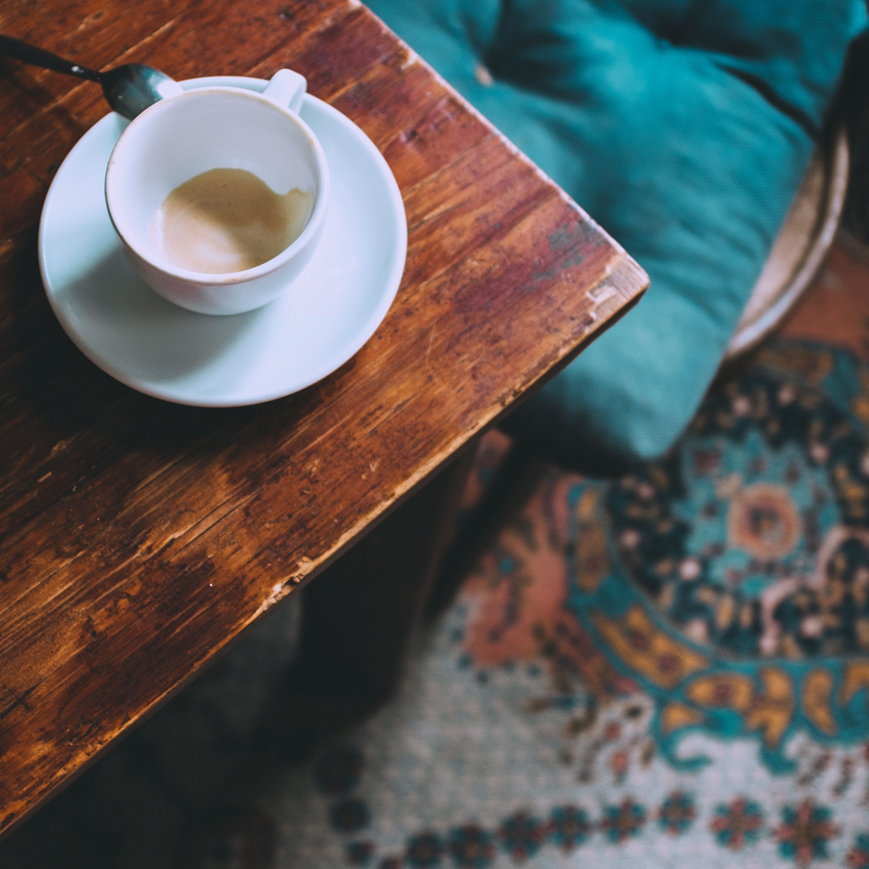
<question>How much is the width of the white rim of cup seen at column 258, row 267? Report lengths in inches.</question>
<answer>3 in.</answer>
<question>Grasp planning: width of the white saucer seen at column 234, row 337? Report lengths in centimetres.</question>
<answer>15 cm.</answer>
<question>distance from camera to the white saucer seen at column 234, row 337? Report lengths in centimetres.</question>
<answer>63 cm.</answer>
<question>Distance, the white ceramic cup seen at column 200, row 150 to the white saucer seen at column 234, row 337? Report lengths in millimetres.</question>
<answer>81 mm.</answer>
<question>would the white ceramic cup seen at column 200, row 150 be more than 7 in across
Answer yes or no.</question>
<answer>No.</answer>
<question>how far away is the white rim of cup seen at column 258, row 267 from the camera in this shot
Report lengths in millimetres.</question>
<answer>584 mm.</answer>
